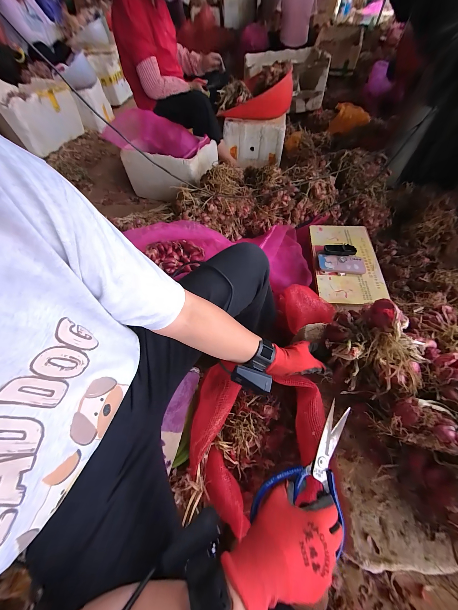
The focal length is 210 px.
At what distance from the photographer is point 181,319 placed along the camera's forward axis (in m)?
0.331

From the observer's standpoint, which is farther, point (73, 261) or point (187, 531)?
point (187, 531)

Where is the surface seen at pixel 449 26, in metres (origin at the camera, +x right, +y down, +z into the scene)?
(0.710, -0.900, 0.692)

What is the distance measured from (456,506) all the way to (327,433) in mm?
181

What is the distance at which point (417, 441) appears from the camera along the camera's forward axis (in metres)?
0.324

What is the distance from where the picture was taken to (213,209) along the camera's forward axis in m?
0.955

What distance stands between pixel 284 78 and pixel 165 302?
149.8 centimetres

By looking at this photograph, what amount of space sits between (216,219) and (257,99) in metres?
0.763

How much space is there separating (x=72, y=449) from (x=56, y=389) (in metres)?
0.065

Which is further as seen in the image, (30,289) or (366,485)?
(366,485)

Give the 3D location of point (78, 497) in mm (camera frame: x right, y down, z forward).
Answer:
(-187, 239, 265)

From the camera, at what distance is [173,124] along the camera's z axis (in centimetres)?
114.5

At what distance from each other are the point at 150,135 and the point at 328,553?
1627 millimetres

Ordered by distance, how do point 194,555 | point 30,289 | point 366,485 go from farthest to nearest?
point 366,485, point 194,555, point 30,289

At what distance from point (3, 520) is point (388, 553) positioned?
1.746 ft

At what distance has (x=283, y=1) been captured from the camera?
156.0 cm

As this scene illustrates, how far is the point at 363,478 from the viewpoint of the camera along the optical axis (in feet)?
1.306

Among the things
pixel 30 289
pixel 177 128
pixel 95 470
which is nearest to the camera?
pixel 30 289

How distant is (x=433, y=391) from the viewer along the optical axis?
37.0 cm

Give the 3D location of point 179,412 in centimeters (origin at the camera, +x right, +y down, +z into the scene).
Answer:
(-10.8, 23.7, 47.1)

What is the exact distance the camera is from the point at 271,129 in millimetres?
1246

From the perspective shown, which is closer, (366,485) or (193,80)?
(366,485)

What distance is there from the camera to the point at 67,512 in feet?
0.838
